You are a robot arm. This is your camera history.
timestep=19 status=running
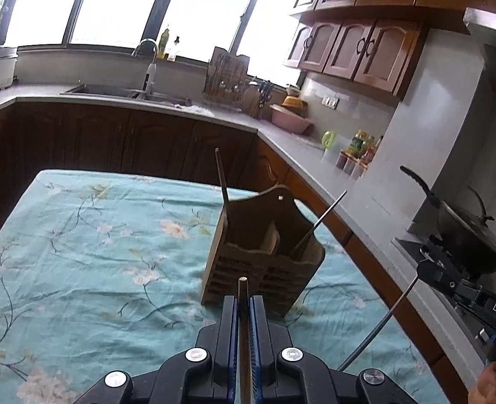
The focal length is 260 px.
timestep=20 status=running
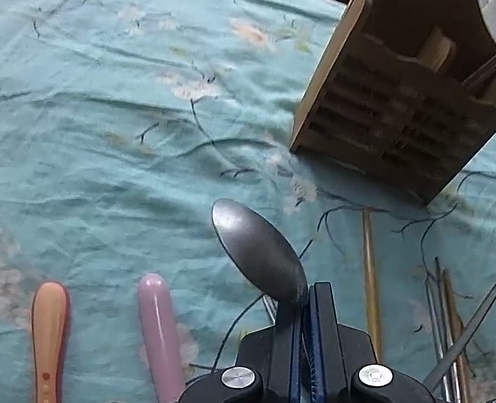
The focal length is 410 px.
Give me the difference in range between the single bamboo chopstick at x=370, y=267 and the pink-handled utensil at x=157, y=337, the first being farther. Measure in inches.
~3.4 inches
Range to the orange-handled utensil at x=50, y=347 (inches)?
~7.1 inches
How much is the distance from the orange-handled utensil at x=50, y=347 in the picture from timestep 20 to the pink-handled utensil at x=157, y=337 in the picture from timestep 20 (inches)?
~2.3 inches
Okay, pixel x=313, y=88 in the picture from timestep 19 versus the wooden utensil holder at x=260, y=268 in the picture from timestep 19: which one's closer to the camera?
The wooden utensil holder at x=260, y=268 in the picture from timestep 19
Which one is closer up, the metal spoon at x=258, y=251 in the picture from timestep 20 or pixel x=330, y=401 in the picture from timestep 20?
Pixel x=330, y=401 in the picture from timestep 20
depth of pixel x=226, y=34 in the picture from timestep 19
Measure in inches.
~68.9 inches
